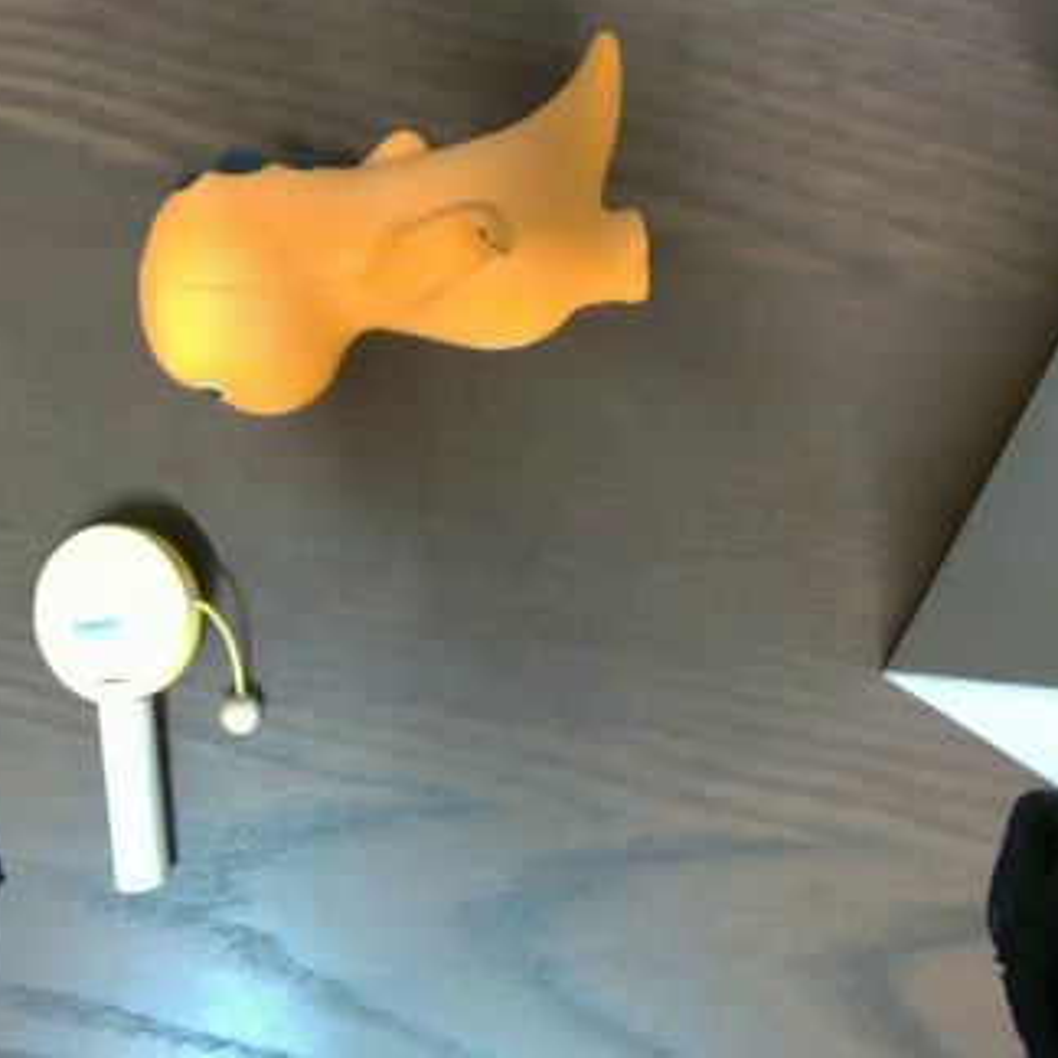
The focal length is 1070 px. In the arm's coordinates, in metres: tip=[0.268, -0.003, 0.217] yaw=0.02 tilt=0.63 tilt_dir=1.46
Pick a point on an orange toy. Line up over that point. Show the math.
Orange toy: at (458, 243)
Going straight down, the gripper lands at: (397, 708)
Error right in the picture ≈ 0.009 m
Error up in the picture ≈ 0.116 m
Picture right, in the arm's axes = (cos(yaw), sin(yaw)) = (cos(0.02), sin(0.02)) = (1.000, 0.020)
Picture up, in the arm's axes = (-sin(yaw), cos(yaw)) = (-0.020, 1.000)
Move = error right × picture right + error up × picture up = 0.009 × (1.000, 0.020) + 0.116 × (-0.020, 1.000) = (0.007, 0.116) m
Goal = tip + move = (0.268, -0.003) + (0.007, 0.116) = (0.275, 0.113) m
Length of the move = √(0.007² + 0.116²) = 0.116 m
Lined up already (within 0.02 m)? 0.116 ≥ 0.02, so no
